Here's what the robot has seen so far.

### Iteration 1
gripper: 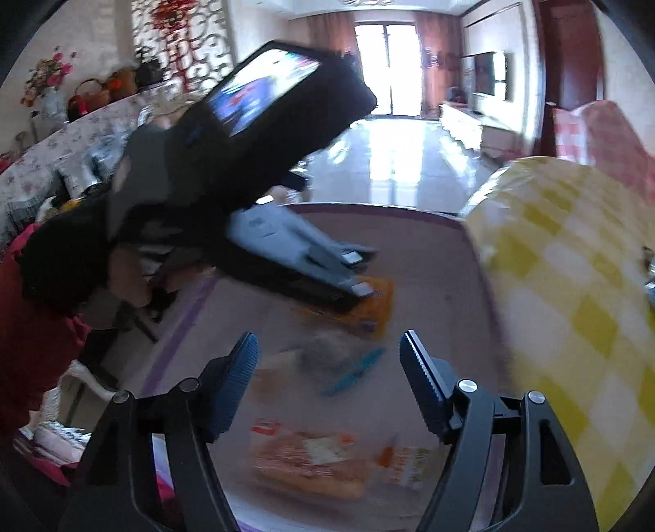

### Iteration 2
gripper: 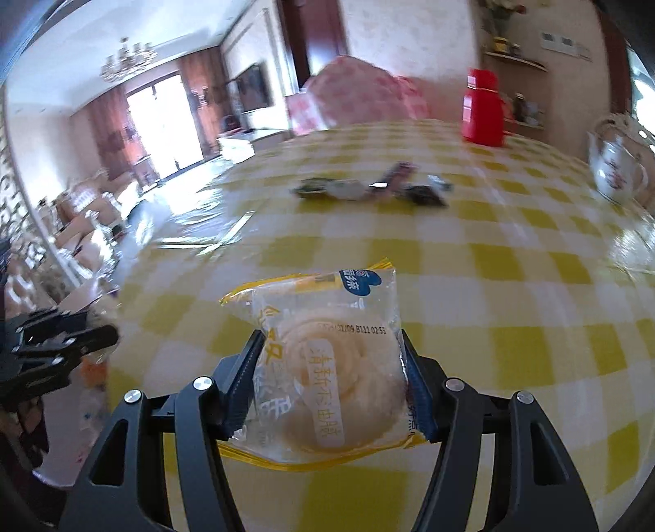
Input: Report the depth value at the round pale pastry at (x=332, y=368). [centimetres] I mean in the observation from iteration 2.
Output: around 8.4 cm
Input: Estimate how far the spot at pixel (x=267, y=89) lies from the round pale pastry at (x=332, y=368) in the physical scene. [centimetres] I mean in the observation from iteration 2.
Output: around 360.2 cm
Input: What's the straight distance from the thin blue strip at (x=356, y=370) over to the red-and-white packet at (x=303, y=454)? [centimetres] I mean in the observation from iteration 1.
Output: around 10.5 cm
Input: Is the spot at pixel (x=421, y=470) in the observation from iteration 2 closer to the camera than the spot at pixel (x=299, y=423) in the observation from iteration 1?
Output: yes
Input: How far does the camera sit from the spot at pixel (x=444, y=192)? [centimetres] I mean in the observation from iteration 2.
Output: around 34.1 cm
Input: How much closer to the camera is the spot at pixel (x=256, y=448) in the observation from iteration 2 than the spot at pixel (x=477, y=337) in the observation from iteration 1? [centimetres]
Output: 11.1 cm
